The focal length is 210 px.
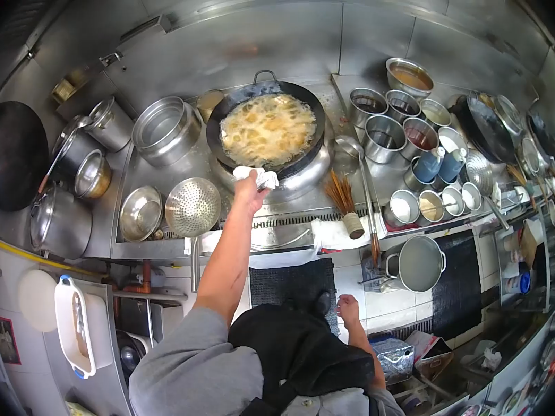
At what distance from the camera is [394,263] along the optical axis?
0.827 meters

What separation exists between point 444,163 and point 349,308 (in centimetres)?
63.3

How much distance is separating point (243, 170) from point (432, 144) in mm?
830

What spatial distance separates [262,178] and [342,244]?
33.6 centimetres

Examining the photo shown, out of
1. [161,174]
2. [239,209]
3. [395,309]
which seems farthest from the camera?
[395,309]

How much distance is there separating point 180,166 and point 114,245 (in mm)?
533

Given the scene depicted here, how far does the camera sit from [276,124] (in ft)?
2.493

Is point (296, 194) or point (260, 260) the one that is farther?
point (296, 194)

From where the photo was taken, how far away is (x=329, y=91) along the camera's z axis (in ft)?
3.328

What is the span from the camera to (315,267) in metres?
1.396

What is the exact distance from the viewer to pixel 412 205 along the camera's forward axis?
0.645m

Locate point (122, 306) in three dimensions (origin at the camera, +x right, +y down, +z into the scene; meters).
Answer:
(-1.183, 0.759, 1.175)

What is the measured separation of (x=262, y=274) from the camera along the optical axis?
148.5cm

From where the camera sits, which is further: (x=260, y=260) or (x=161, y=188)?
(x=161, y=188)

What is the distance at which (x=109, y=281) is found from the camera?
1303 mm

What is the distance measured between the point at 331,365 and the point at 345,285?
4.091ft

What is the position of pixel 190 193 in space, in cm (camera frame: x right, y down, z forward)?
(-36.1, -5.8, 83.2)

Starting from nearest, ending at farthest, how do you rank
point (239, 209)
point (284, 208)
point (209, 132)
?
point (239, 209) < point (209, 132) < point (284, 208)

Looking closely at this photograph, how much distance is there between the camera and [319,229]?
2.293ft

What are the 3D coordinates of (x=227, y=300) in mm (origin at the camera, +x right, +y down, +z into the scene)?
(-99, 182, 386)

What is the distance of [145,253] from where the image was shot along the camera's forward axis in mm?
761

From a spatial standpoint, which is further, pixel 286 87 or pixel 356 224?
pixel 286 87

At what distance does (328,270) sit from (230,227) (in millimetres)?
1129
